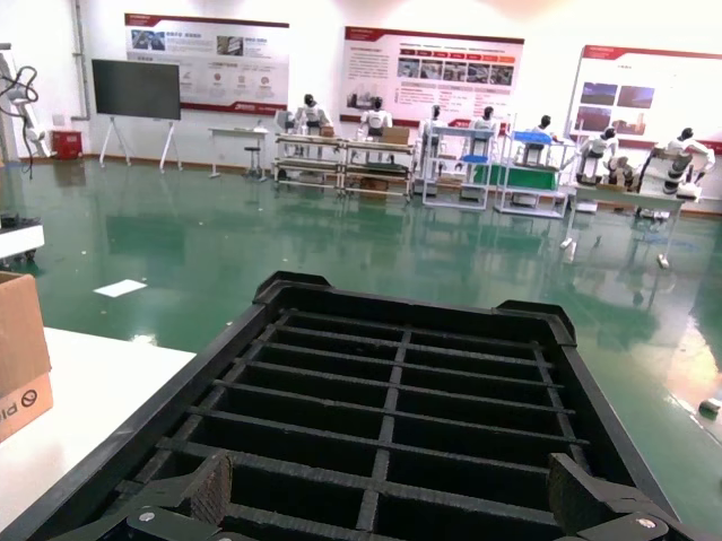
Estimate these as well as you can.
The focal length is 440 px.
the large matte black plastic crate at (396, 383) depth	39 cm
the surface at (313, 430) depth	32 cm
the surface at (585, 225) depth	553 cm
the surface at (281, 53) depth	597 cm
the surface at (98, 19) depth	589 cm
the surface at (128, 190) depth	531 cm
